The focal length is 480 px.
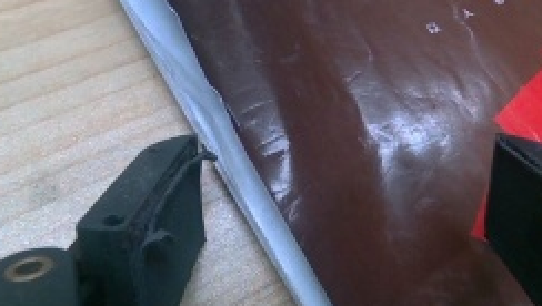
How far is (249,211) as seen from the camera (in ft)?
0.374

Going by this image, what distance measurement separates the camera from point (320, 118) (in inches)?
4.13

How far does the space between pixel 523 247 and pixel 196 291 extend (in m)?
0.068

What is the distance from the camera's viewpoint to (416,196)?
0.099 meters

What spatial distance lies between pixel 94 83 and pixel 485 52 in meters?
0.102

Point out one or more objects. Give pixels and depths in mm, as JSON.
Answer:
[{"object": "glossy cover", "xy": [358, 43], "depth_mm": 119}]

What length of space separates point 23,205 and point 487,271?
0.100m

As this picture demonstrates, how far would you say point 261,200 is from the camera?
0.373 feet

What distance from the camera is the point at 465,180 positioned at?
0.101m

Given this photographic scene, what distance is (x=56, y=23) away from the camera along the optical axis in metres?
0.126

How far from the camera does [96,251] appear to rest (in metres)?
0.067

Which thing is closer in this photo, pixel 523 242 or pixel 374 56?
pixel 523 242

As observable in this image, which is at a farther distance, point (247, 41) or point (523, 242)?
point (247, 41)

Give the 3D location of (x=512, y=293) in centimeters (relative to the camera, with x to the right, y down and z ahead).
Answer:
(4.8, 2.8, 9.3)

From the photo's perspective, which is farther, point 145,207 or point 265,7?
point 265,7

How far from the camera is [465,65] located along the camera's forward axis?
121 millimetres

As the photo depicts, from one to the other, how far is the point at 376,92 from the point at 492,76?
34 mm

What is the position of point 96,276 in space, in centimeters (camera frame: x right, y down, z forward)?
(-2.4, 1.7, 6.8)
